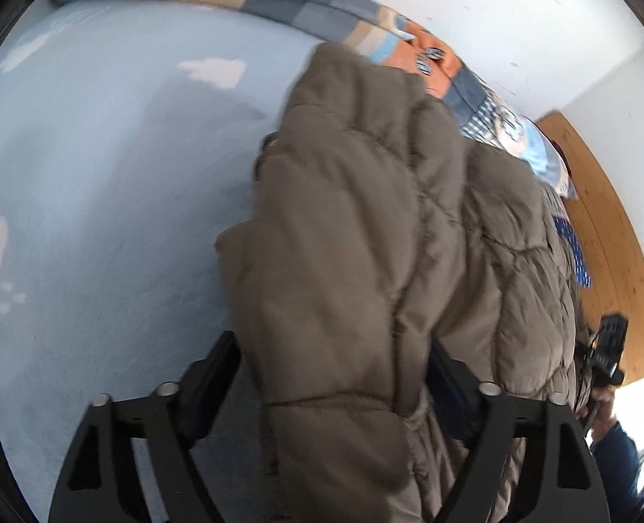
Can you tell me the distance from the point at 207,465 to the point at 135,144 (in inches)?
7.95

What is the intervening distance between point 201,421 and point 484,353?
5.01 inches

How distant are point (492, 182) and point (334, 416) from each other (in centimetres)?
17.0

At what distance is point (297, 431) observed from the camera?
6.2cm

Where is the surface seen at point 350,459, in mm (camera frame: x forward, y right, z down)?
(57, 7, 53)

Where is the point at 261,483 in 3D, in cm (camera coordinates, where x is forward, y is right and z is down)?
(10.0, -3.3, 11.7)

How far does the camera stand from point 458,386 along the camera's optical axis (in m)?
0.068

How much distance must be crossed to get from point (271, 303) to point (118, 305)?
0.094m

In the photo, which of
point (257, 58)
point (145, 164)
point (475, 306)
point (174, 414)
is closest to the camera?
point (174, 414)

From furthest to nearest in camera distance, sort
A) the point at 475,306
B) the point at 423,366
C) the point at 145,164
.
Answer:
the point at 145,164 > the point at 475,306 > the point at 423,366

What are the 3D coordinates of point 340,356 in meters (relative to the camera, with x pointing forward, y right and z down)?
(0.070, 0.005, 0.026)

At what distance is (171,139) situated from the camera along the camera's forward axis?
0.154 meters

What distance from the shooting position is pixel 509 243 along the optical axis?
0.133m

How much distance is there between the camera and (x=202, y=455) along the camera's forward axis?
0.312ft

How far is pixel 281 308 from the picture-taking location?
7.1cm

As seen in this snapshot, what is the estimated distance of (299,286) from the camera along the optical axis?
0.238 ft

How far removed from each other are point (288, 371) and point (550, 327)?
0.158m

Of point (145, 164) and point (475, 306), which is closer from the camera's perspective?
point (475, 306)

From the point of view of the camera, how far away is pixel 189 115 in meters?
0.170

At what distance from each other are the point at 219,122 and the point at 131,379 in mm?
191

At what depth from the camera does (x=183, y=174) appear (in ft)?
0.489

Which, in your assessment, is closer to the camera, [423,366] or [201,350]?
[423,366]

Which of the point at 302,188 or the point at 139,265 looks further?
the point at 139,265
